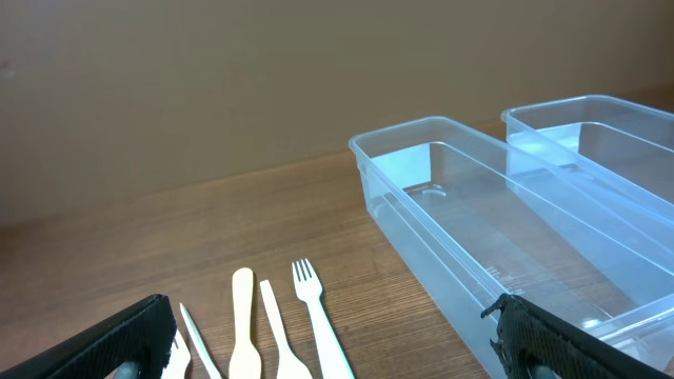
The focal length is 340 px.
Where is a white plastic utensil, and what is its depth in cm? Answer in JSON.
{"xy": [289, 361], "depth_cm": 28.0}
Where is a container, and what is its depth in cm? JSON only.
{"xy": [490, 238], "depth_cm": 37.1}
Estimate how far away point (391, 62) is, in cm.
56.9
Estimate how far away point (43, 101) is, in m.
0.509
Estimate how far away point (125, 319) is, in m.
0.076
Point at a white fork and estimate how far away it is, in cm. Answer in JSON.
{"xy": [326, 342], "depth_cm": 28.9}
